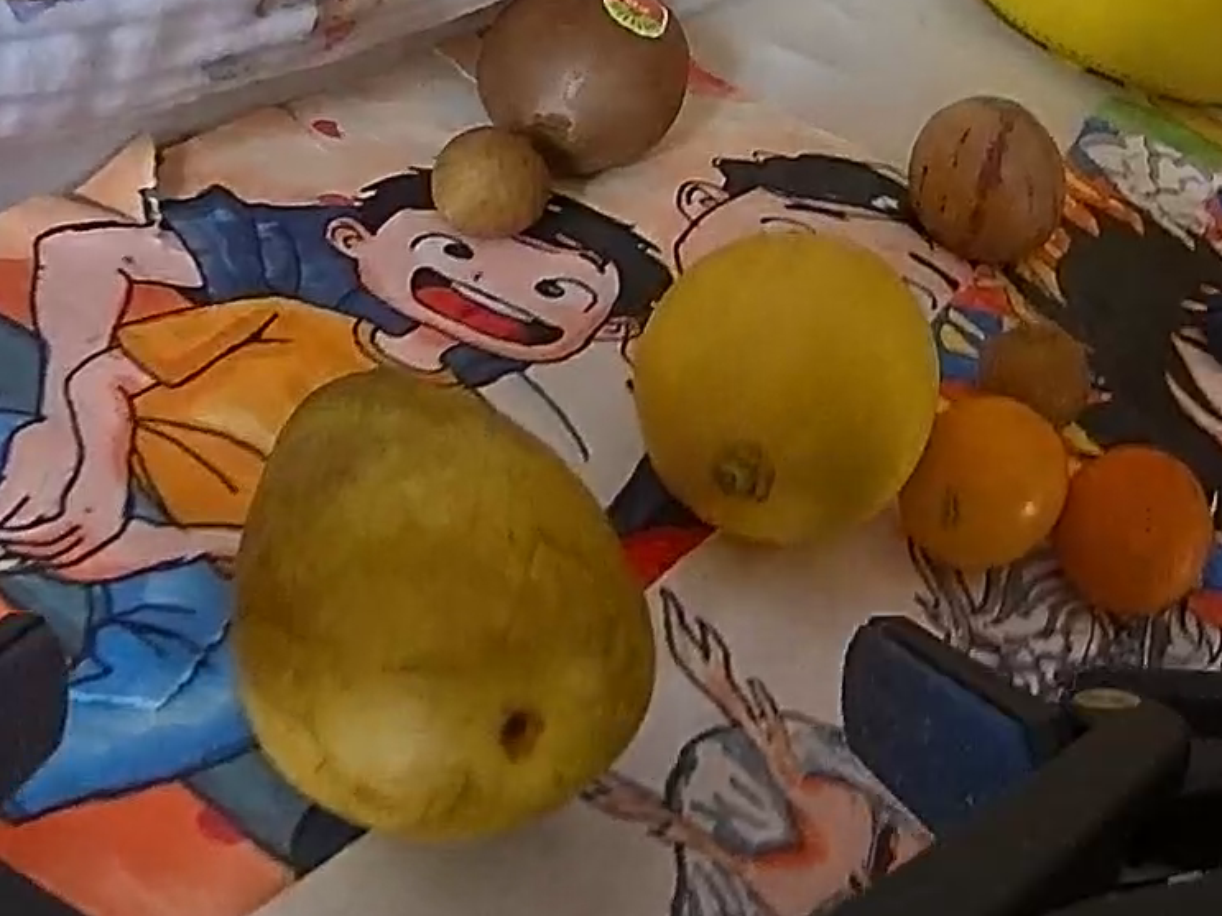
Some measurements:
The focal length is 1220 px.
Operator: Cropping in from just one edge, from which edge, bottom or top, would the dull yellow-green pear survive longer than the fuzzy brown kiwi?
Robot: Top
Operator: At a constant speed, which of the dull yellow-green pear or the fuzzy brown kiwi would the camera reach sooner if heading straight for it?
Robot: The dull yellow-green pear
